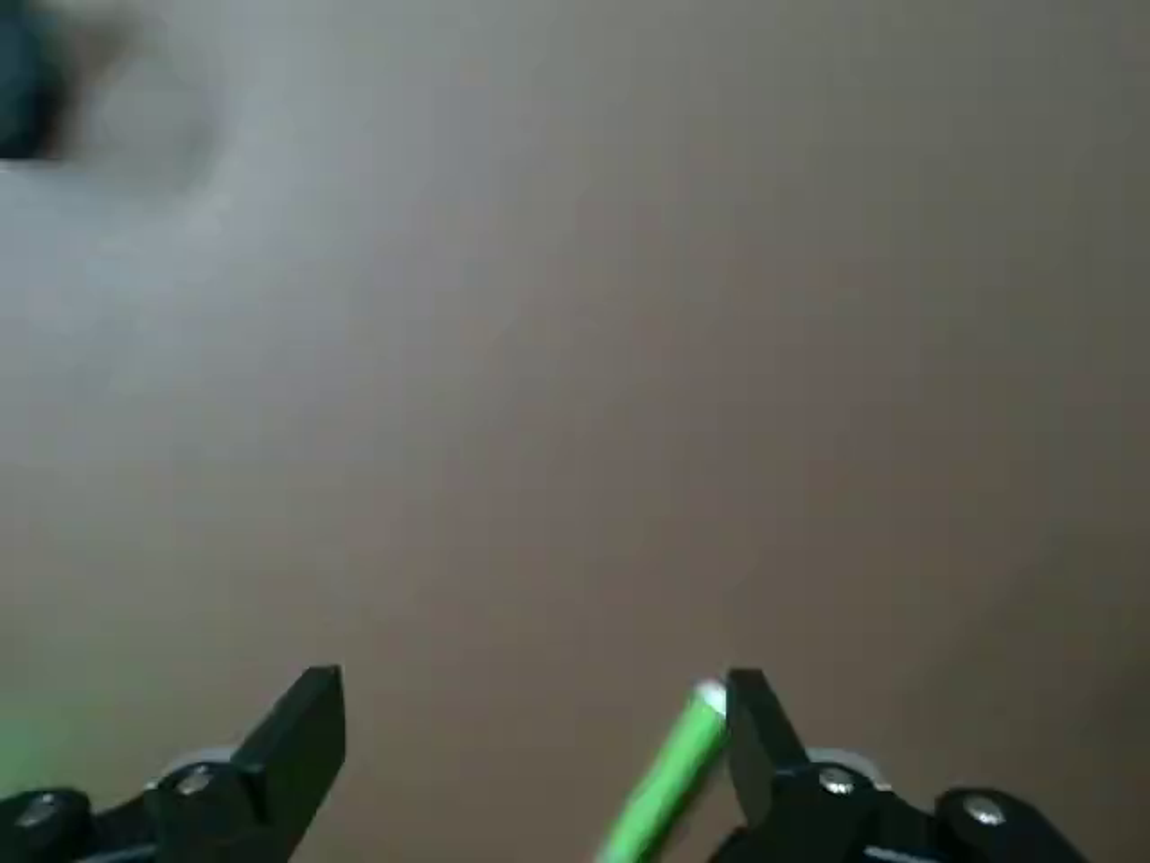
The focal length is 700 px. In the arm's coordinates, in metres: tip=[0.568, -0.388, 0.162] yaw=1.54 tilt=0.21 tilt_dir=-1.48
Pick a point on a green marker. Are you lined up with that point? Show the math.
Green marker: pixel (692, 747)
Spot straight below the gripper: (633, 509)
Offset right in the picture ~ 0.026 m
Offset up in the picture ~ -0.108 m
Picture right, in the arm's axes = (cos(yaw), sin(yaw)) = (cos(1.54), sin(1.54)) = (0.031, 1.000)
Picture up, in the arm's axes = (-sin(yaw), cos(yaw)) = (-1.000, 0.031)
Move = offset right * picture right + offset up * picture up = 0.026 * (0.031, 1.000) + (-0.108) * (-1.000, 0.031) = (0.109, 0.023) m
New position = tip + move = (0.568, -0.388) + (0.109, 0.023) = (0.677, -0.365) m
Length of the move = sqrt(0.109**2 + 0.023**2) = 0.111 m
Lined up (within 0.02 m)? 0.111 >= 0.02, so no
